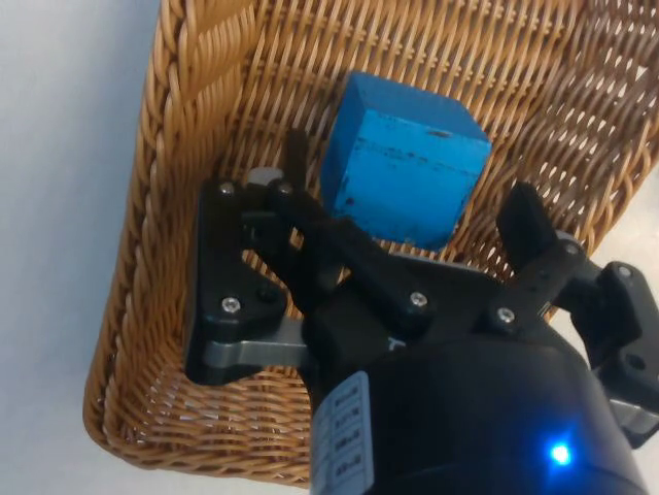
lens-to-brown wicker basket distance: 0.272 m.
